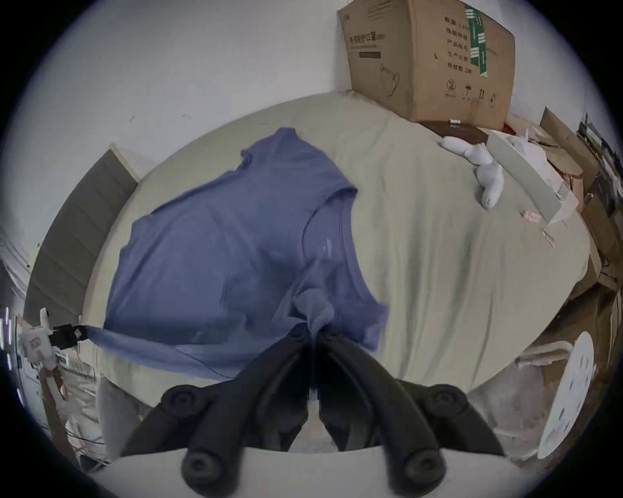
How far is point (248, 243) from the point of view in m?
0.264

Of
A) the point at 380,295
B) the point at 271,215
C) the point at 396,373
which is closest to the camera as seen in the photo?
the point at 396,373

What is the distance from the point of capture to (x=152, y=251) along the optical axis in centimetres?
32.4

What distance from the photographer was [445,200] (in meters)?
0.244

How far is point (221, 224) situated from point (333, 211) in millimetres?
197

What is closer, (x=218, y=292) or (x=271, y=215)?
(x=218, y=292)

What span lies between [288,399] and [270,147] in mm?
480

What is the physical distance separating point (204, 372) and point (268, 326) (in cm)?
10.4

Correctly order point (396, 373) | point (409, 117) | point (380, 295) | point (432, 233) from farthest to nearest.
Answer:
point (409, 117) → point (432, 233) → point (380, 295) → point (396, 373)

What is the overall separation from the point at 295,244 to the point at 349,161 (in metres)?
0.213

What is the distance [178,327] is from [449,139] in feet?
2.107

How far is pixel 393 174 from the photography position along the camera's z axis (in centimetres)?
29.4

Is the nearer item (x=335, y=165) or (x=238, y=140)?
(x=335, y=165)

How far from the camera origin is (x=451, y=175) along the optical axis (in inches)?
10.71

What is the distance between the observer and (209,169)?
1.551ft

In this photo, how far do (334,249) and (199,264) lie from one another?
221 millimetres

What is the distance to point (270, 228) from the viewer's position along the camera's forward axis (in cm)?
27.2

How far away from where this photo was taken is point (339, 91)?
0.724 meters

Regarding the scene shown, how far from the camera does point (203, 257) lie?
0.276m

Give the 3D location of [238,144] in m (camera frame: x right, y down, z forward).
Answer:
(-0.245, -0.353, 0.525)

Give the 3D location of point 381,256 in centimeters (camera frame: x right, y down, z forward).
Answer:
(8.8, 0.9, 21.9)

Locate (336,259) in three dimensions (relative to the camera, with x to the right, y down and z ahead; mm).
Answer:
(31, 13, 227)

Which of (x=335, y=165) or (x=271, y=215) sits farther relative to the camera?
(x=335, y=165)
